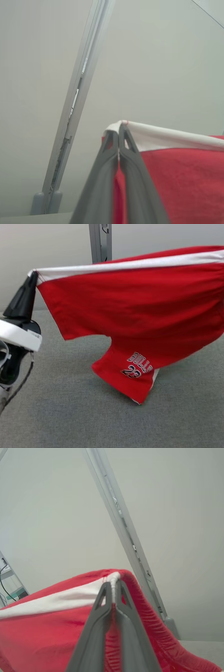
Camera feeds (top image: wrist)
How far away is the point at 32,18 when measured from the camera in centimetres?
47.6

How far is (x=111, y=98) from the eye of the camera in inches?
26.11

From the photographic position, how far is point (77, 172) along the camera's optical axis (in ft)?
2.226

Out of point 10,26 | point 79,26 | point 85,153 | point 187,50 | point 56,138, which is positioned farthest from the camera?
point 187,50

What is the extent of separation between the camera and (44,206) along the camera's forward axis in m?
0.643

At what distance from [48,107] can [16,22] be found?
0.272 meters

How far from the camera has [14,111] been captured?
515 millimetres

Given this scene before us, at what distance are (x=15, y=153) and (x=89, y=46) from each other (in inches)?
18.42

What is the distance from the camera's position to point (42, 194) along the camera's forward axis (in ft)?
2.041

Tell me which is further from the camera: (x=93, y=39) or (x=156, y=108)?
(x=156, y=108)

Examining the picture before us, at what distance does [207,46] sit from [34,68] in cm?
84.5

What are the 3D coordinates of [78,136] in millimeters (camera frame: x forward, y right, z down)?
(642, -138, 105)

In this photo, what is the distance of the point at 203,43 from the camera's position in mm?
781

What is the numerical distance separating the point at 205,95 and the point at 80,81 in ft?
2.433

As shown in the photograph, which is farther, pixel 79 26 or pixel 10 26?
pixel 79 26

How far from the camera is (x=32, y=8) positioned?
18.48 inches

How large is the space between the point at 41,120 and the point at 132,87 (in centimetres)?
39.6

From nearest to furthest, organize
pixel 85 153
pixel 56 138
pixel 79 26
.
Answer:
pixel 79 26
pixel 56 138
pixel 85 153

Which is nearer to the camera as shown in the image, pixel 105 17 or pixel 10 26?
pixel 10 26

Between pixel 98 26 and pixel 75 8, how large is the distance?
0.305ft

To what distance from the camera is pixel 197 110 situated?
0.898 metres

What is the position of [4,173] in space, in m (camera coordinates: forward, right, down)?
(0.542, -0.382, 0.219)

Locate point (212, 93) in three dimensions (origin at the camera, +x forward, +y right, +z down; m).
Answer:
(0.912, 0.621, -0.115)
